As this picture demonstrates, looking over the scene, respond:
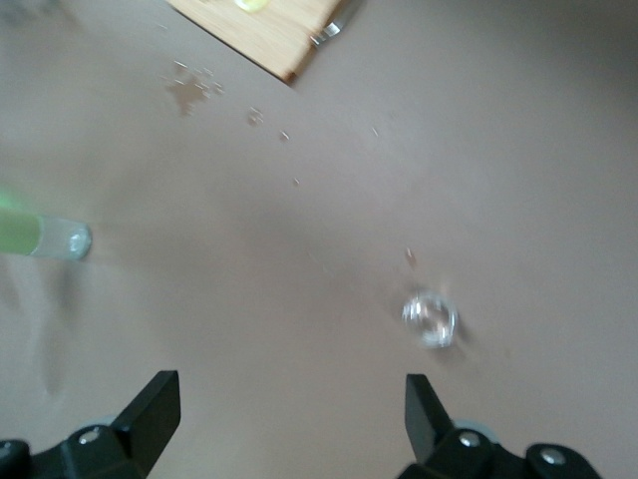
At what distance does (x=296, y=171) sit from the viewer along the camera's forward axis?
519 mm

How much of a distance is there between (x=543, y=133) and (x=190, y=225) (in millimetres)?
480

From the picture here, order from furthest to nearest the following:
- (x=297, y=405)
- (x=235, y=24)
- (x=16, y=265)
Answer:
(x=16, y=265)
(x=235, y=24)
(x=297, y=405)

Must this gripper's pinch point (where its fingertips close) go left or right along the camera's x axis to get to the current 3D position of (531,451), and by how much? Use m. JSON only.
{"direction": "right", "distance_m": 0.065}

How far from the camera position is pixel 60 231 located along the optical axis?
0.654 m

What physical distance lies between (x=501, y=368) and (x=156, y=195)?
0.558 m

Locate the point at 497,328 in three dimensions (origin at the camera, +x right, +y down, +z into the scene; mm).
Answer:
(177, 88, 385)

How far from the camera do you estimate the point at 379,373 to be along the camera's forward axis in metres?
0.431

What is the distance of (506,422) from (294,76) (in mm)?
491

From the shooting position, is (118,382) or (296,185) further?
(118,382)

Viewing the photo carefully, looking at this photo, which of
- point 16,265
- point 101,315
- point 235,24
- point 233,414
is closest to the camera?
point 233,414

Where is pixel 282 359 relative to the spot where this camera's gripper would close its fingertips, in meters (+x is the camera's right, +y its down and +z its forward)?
(-0.039, 0.090, 0.323)

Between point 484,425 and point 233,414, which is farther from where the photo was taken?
point 233,414

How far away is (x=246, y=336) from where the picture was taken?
0.516m

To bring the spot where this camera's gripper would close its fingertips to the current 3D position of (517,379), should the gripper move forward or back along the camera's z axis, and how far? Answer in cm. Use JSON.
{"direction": "forward", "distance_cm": 20.7}

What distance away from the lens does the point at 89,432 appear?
103 mm

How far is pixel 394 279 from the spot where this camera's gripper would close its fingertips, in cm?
29.1

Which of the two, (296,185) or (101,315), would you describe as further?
(101,315)

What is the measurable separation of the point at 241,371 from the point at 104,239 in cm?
37.0

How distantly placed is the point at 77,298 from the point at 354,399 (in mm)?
543

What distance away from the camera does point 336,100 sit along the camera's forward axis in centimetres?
50.8

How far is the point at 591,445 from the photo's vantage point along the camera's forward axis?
1.111ft

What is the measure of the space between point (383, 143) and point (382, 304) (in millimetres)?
194

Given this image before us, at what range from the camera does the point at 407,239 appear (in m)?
0.439

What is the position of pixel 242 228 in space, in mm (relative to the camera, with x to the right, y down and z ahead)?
(-112, -18, 546)

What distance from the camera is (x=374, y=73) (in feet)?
1.604

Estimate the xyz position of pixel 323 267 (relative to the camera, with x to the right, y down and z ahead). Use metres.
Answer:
(0.002, 0.033, 0.481)
